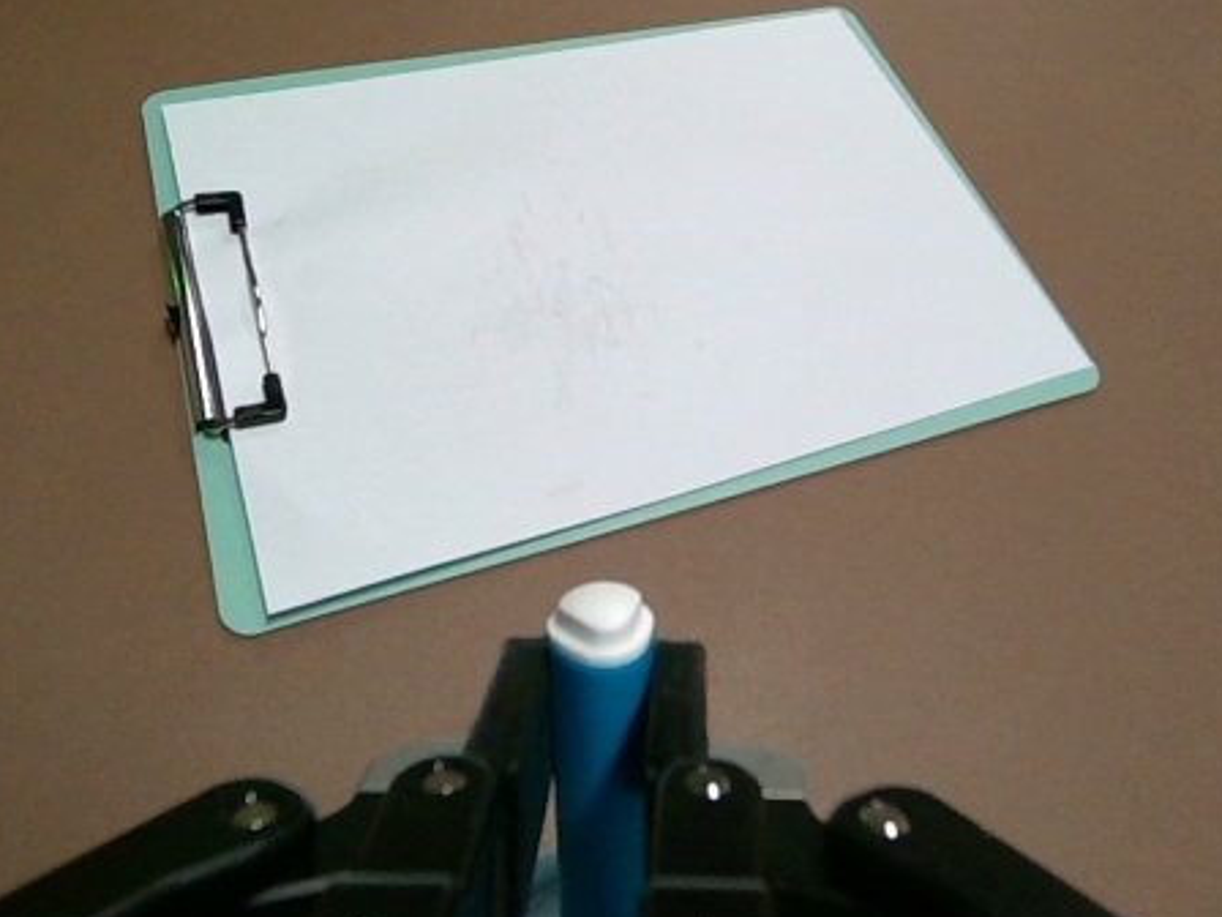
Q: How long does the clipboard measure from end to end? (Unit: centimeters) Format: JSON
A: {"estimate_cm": 30.9}
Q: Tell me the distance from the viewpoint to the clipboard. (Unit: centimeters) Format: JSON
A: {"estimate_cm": 37.0}
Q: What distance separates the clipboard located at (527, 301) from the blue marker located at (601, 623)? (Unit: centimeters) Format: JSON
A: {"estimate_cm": 23.7}
